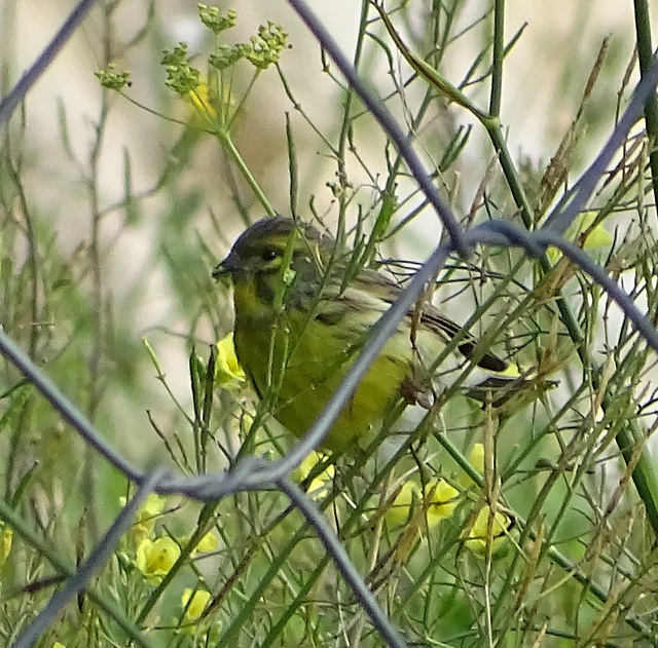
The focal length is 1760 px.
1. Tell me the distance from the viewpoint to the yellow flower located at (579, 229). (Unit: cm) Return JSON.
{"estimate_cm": 52.1}
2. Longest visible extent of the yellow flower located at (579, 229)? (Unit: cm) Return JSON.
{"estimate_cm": 1.9}
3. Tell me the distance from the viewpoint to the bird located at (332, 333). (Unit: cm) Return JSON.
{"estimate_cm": 62.5}
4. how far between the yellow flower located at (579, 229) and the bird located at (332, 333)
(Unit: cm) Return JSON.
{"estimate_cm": 13.1}
